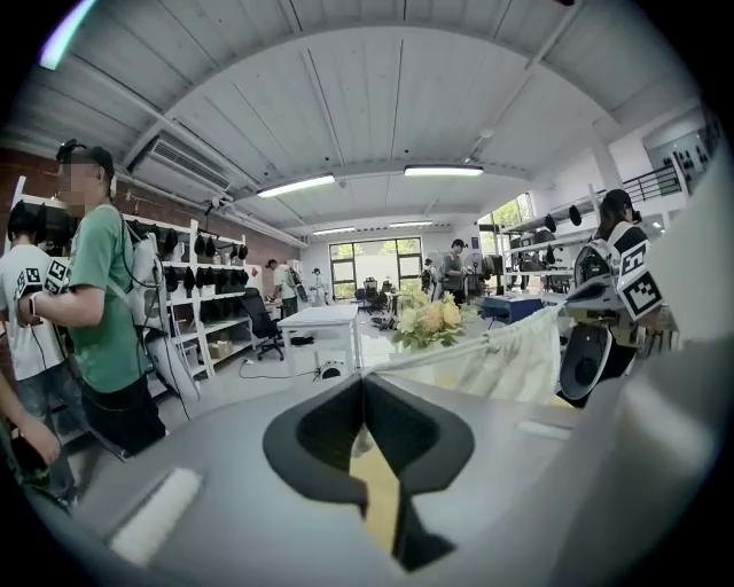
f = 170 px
What's the 3D distance pixel (282, 381) to pixel (257, 335)? A rough figure will do. Write numbers in words. three feet
How long would a straight line from pixel (274, 362) to pixel (494, 193) be? A rough figure will do. Write numbers in words. eighteen feet
How far does pixel (240, 225) sit from pixel (353, 278)? A rough figure will do. Write numbers in words. eleven feet
Tell me if pixel (240, 225) is beyond 23 feet from the camera. no
Next: pixel (257, 335) or pixel (494, 193), which is closer to the camera? pixel (257, 335)
Work out how far pixel (282, 381) is from the camera's viewpoint. A rough figure will do. Write numbers in words. six feet
